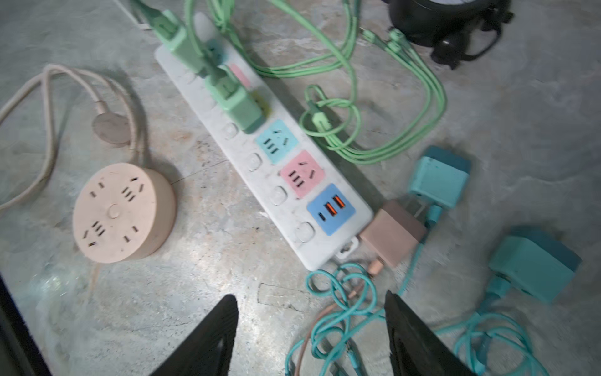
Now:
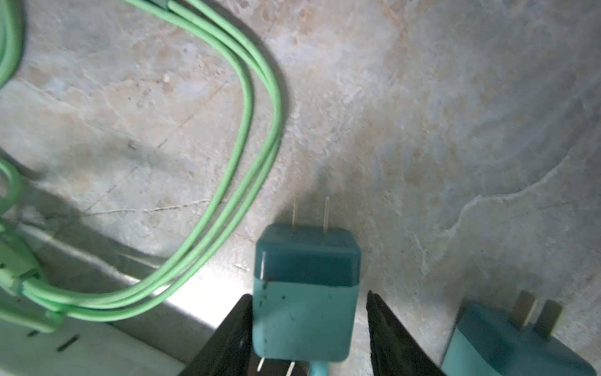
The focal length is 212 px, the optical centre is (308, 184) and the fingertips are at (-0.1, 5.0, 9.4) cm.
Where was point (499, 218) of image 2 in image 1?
[539, 191]
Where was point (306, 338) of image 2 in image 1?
[440, 188]
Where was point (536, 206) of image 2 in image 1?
[561, 191]
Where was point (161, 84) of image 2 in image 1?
[393, 86]
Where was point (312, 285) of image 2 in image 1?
[450, 166]
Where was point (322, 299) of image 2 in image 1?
[452, 172]
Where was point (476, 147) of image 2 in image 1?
[532, 154]
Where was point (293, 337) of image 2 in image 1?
[435, 185]
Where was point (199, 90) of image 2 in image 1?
[408, 92]
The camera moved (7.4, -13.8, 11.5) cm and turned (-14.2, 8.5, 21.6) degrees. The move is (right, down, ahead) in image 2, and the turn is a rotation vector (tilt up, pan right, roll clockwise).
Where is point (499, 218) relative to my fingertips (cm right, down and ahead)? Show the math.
Same point in image 1: (539, 191)
Lens distortion: small
With the camera's turn undone = (539, 191) rotated by (14.2, -8.5, -21.6) degrees = (471, 66)
Shift in y = 66 − 218 = -152 px
Pixels from centre = 66 − 184 = -118 px
Depth = (focal length × move down − pixels from centre × move ahead) ÷ shift = (212 × (-13.8) − (-118) × 11.5) ÷ (-152) = (-2925.6 − (-1357)) ÷ (-152) = -1568.6 ÷ (-152) = 10.3 cm
Right of the camera ≈ 9.3 cm
Down from the camera ≈ 1.5 cm
From the fingertips = (right, down, depth) − fingertips = (9.3, 1.5, 10.3) − (-0.1, 5.0, 9.4) = (9.4, -3.5, 0.9) cm
Is that point where the fingertips would close? no
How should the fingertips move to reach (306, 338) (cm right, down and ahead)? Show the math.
Same point in image 1: (440, 188)
Lens distortion: small
With the camera's turn undone = (440, 188) rotated by (14.2, -8.5, -21.6) degrees = (389, 95)
Shift in y = 95 − 338 = -243 px
Pixels from centre = 95 − 184 = -89 px
Depth = (focal length × move down − pixels from centre × move ahead) ÷ shift = (212 × (-13.8) − (-89) × 11.5) ÷ (-243) = (-2925.6 − (-1023.5)) ÷ (-243) = -1902.1 ÷ (-243) = 7.8 cm
Right of the camera ≈ -0.1 cm
Down from the camera ≈ 5.3 cm
From the fingertips = (right, down, depth) − fingertips = (-0.1, 5.3, 7.8) − (-0.1, 5.0, 9.4) = (0.0, 0.3, -1.6) cm
Is that point where the fingertips would close? yes
